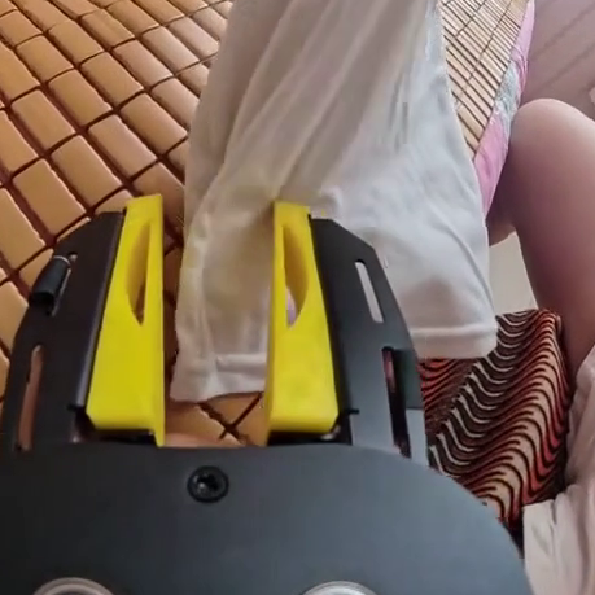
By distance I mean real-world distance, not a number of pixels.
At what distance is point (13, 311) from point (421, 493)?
0.493 ft

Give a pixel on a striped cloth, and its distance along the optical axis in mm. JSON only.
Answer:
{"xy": [493, 392], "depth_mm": 302}

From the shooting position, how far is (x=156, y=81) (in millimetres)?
164

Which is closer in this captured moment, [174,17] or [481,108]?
[174,17]

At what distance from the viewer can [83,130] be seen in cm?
14.2

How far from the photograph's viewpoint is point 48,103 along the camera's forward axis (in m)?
0.134

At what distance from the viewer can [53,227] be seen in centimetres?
13.2

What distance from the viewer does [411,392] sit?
8.0 cm

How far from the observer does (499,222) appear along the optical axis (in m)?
0.423

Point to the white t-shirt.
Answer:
[348,55]

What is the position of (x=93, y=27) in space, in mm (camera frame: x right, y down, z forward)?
(-117, -155, 150)

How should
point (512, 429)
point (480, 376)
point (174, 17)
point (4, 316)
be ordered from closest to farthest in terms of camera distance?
point (4, 316)
point (174, 17)
point (512, 429)
point (480, 376)

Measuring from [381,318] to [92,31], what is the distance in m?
0.217

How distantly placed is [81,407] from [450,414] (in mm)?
314

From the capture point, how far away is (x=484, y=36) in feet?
1.216

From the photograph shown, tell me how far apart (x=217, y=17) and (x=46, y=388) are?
0.242 meters

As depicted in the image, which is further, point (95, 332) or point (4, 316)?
point (4, 316)

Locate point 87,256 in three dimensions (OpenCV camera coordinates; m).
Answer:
(-0.054, -0.009, 0.084)

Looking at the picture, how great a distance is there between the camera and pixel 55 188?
13.4 centimetres
